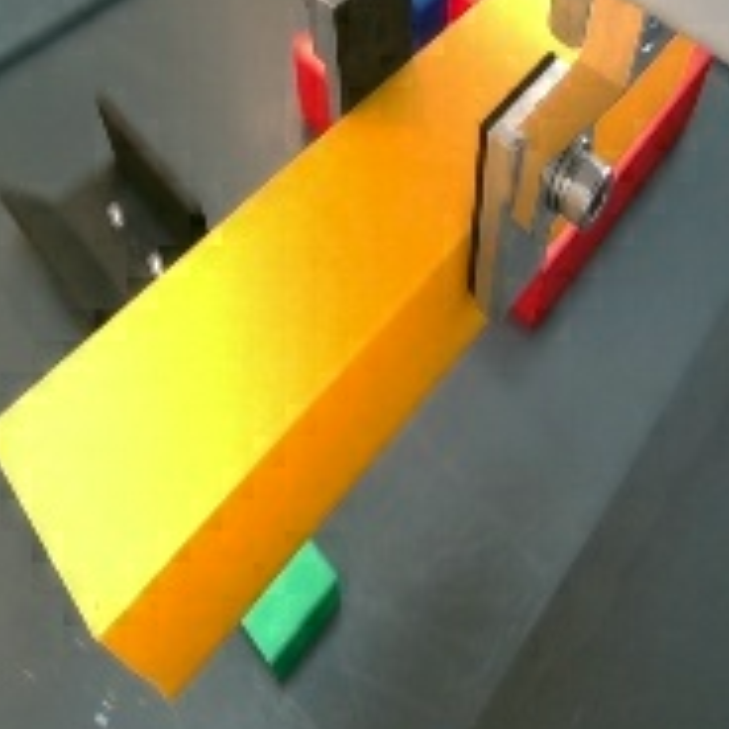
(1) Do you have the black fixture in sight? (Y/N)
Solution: Y
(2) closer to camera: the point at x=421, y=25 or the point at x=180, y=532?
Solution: It's the point at x=180, y=532.
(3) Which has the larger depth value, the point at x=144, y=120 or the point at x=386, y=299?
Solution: The point at x=144, y=120 lies farther out.
